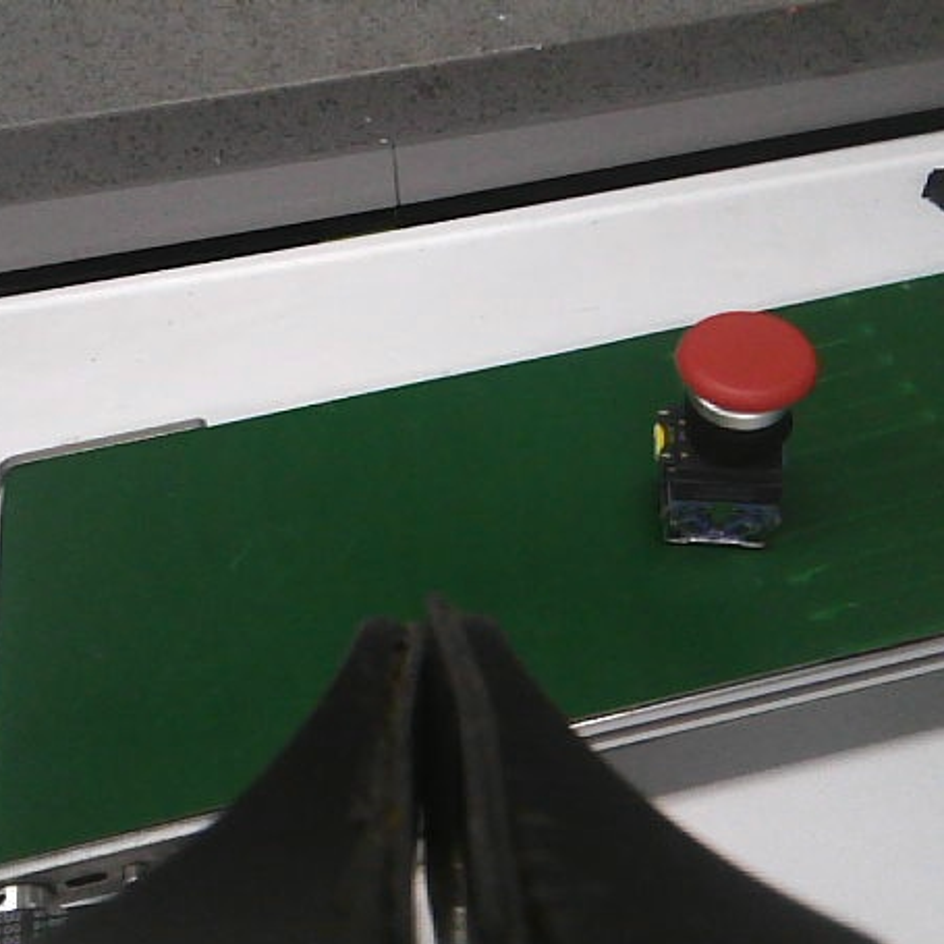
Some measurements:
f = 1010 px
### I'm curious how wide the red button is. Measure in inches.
1.5

